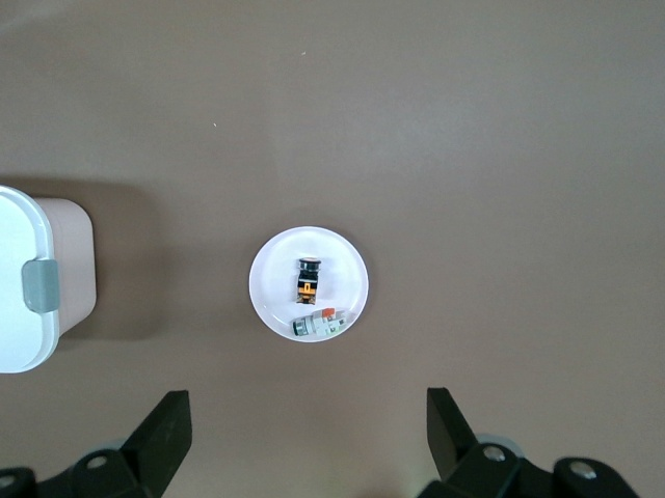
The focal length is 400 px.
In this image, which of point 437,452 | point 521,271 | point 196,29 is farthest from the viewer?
point 521,271

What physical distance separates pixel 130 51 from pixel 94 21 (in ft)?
0.212

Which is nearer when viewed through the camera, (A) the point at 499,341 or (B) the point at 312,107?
(B) the point at 312,107

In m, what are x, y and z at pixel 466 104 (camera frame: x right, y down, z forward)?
(0.192, -0.215, 0.587)

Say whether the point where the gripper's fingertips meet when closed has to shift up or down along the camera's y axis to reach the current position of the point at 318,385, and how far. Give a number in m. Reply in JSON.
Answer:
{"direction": "down", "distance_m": 0.164}

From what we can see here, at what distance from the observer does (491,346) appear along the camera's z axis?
650 mm

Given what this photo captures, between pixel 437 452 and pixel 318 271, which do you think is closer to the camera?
pixel 437 452

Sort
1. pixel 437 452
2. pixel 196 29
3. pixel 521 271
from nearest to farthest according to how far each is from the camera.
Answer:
1. pixel 437 452
2. pixel 196 29
3. pixel 521 271

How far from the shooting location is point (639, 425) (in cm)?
66.8

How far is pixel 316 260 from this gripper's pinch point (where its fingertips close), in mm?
458

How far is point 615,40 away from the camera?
22.41 inches

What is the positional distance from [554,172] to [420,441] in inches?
19.16

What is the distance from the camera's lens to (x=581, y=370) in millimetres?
654

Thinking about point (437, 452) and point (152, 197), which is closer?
point (437, 452)

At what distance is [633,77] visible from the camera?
0.577 meters

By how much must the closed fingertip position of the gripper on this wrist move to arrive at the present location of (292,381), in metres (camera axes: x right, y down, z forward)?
(-0.060, 0.157, 0.502)

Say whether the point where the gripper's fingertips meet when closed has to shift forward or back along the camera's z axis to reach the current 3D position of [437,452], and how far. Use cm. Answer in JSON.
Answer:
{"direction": "back", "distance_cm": 2.9}

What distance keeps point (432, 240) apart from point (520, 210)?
140 millimetres

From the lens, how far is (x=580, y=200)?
1.994 ft

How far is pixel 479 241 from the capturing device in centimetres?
62.1

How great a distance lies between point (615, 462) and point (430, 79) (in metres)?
0.707

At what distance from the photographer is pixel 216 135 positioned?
600 mm

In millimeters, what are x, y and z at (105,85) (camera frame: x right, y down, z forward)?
(-340, -245, 591)

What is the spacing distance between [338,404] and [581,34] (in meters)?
0.672

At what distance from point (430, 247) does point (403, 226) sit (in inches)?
2.11

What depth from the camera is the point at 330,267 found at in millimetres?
625

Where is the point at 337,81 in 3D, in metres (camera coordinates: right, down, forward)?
(0.003, -0.247, 0.585)
